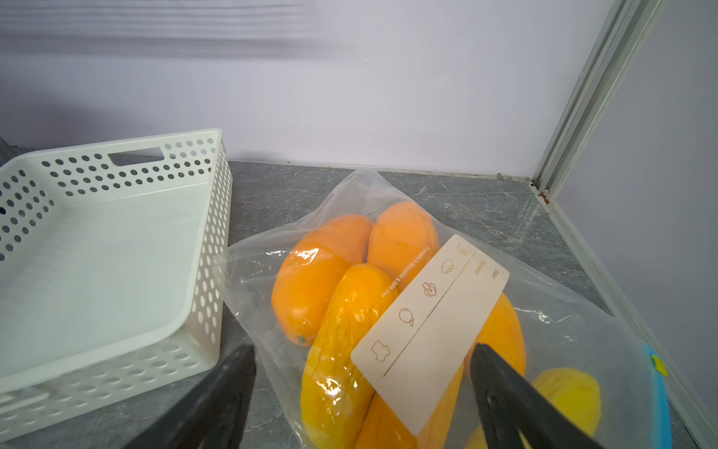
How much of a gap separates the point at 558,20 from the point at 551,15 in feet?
0.036

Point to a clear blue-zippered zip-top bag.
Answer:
[563, 330]

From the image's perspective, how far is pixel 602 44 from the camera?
0.321 m

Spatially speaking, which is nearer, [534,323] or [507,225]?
[534,323]

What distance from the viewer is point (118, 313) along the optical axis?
26.3cm

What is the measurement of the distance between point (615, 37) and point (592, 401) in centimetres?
39.3

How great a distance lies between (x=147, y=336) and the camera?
0.534 feet

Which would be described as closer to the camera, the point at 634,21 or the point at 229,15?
the point at 634,21

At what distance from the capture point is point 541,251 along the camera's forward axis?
0.325 m

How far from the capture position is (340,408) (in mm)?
158

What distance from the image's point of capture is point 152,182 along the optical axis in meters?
0.388

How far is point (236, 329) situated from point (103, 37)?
1.737 feet

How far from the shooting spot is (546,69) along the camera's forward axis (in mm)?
346

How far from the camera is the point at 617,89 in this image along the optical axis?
34.5 centimetres

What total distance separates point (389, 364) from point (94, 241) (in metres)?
0.425

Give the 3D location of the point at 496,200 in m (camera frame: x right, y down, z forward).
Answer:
(0.223, -0.028, 0.410)

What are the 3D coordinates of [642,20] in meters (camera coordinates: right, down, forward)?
(0.340, -0.223, 0.301)

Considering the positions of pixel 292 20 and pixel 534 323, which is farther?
pixel 292 20
